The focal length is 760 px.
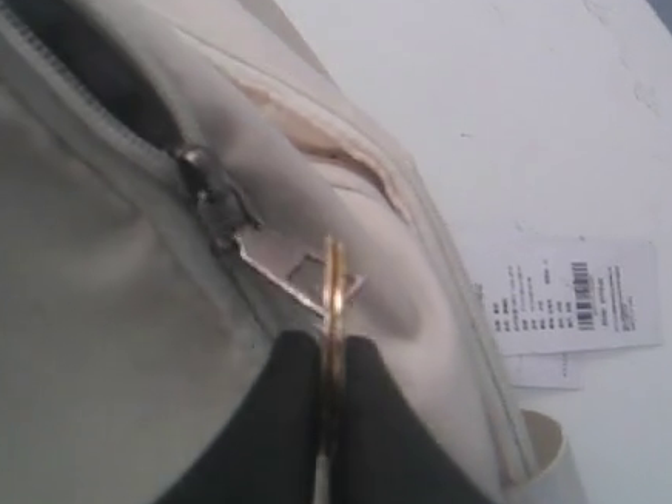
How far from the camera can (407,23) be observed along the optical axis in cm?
32.9

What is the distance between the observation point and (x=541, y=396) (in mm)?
328

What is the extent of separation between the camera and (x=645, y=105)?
0.356 metres

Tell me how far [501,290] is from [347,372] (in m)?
0.235

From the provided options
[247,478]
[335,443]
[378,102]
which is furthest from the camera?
[378,102]

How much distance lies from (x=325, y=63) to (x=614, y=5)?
148 mm

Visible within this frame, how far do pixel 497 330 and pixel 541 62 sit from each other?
0.406ft

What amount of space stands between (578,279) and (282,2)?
17.6cm

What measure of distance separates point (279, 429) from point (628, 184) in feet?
0.986

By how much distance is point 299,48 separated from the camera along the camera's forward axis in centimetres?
31.3

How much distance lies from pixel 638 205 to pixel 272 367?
0.289m

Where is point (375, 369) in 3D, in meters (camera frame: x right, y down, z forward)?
(0.005, 0.016, 0.106)

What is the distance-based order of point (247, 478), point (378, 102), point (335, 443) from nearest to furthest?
point (247, 478), point (335, 443), point (378, 102)

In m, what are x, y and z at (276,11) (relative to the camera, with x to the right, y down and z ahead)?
(-0.025, -0.101, 0.312)

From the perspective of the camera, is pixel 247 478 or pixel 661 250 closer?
pixel 247 478

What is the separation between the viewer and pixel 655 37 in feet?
1.186

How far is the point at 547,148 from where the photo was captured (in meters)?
0.341

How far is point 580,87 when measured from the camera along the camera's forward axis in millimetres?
348

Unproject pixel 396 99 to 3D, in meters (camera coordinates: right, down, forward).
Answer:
(0.026, -0.066, 0.324)

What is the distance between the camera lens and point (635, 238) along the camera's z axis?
1.140 ft

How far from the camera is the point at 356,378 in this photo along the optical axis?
0.102m

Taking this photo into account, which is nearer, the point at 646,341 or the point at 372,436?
the point at 372,436

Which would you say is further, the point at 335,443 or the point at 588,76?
the point at 588,76
